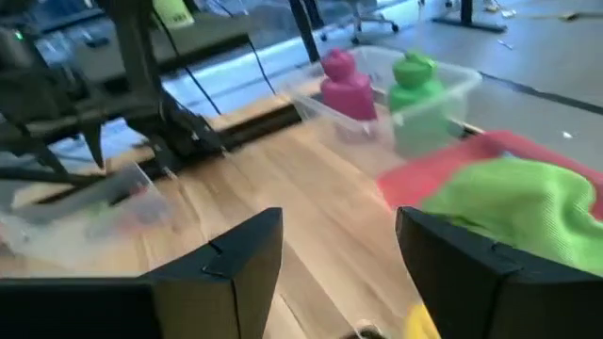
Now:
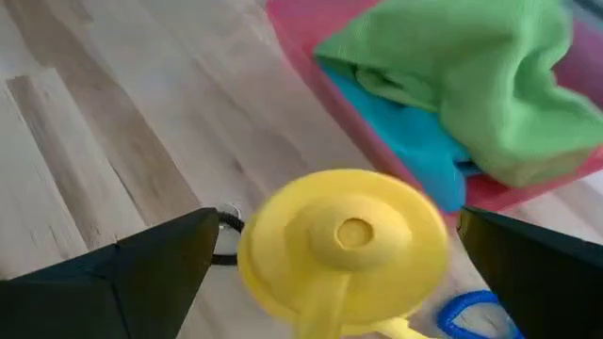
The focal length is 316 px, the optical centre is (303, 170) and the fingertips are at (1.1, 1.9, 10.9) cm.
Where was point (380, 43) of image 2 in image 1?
[459, 202]
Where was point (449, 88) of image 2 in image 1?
[516, 225]
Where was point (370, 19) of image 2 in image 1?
[450, 190]
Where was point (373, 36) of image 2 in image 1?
[454, 199]
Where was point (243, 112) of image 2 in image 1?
[368, 250]
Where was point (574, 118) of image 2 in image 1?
out of view
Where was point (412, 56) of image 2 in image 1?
[483, 208]
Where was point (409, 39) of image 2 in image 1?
[477, 199]
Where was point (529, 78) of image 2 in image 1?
[573, 218]
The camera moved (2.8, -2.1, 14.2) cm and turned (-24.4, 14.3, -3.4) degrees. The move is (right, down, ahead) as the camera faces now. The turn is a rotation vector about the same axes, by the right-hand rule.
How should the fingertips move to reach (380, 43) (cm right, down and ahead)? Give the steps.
Same point in image 1: (459, 202)
Lens distortion: small
Corrected for the turn = (459, 202) rotated by (24.4, -14.3, 3.4) degrees = (375, 73)
Parallax in y = 73 - 43 = 30 px
Pixels from centre = 73 - 170 = -97 px
Depth = (focal length * move down - pixels from centre * move ahead) / parallax = (316 * (-2.1) - (-97) * 14.2) / 30 = (-663.6 - (-1377.4)) / 30 = 713.8 / 30 = 23.8 cm
Right of the camera = (x - centre x) * depth / focal length = (380 - 303) * 23.8 / 316 = 5.8 cm
Down from the camera = (y - centre y) * depth / focal length = (43 - 170) * 23.8 / 316 = -9.6 cm
From the fingertips = (right, down, depth) - fingertips = (5.8, -9.6, 23.8) - (1.1, 1.9, 10.9) = (4.7, -11.5, 12.9) cm
Would the fingertips close on that exact spot? no
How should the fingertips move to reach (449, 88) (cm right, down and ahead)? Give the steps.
Same point in image 1: (516, 225)
Lens distortion: small
Corrected for the turn = (516, 225) rotated by (24.4, -14.3, 3.4) degrees = (418, 98)
Parallax in x = 418 - 449 = -31 px
Pixels from centre = 418 - 303 = 115 px
Depth = (focal length * move right - pixels from centre * move ahead) / parallax = (316 * 2.8 - 115 * 14.2) / (-31) = (884.8 - 1633) / (-31) = -748.2 / (-31) = 24.1 cm
Right of the camera = (x - centre x) * depth / focal length = (449 - 303) * 24.1 / 316 = 11.1 cm
Down from the camera = (y - centre y) * depth / focal length = (88 - 170) * 24.1 / 316 = -6.3 cm
From the fingertips = (right, down, depth) - fingertips = (11.1, -6.3, 24.1) - (1.1, 1.9, 10.9) = (10.0, -8.2, 13.2) cm
Would the fingertips close on that exact spot? no
